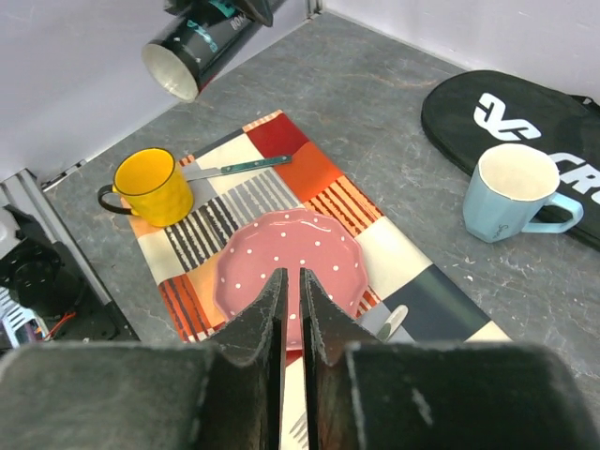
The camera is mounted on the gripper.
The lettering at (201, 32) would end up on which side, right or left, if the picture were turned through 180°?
right
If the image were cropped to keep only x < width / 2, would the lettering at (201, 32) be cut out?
no
